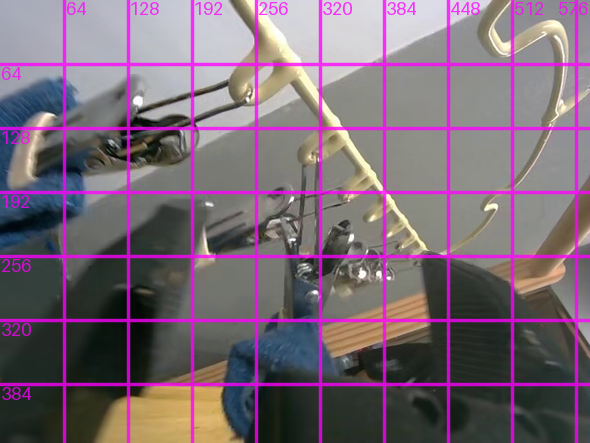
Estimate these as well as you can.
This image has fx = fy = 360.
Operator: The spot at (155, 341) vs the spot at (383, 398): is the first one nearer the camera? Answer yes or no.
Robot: no
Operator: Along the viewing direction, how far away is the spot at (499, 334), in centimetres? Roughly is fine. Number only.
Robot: 7
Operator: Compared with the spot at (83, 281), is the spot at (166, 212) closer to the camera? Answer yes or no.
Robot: no
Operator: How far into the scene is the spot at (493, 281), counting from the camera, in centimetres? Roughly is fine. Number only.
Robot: 8
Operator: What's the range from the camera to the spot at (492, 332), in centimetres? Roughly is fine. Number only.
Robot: 7
